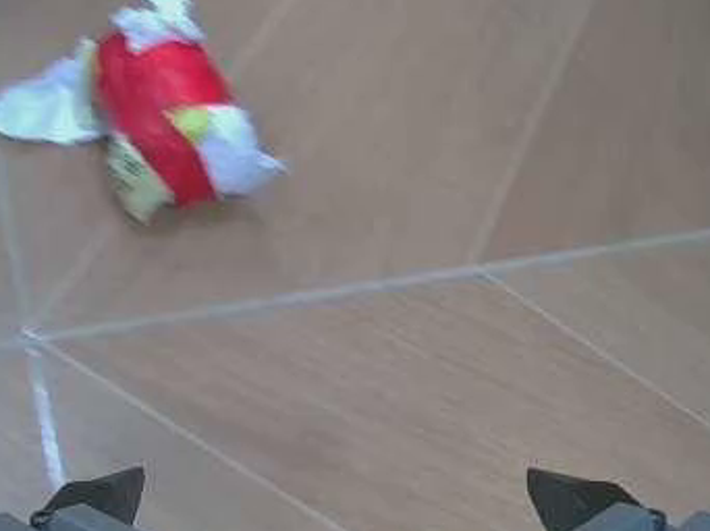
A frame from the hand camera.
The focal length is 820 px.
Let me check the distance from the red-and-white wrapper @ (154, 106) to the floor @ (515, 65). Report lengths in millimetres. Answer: 231 mm
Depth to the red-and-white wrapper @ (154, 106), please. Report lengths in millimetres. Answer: 297 mm
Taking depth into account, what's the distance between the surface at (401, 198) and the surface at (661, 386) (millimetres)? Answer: 158 mm
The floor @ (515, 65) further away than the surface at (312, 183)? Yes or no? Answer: yes
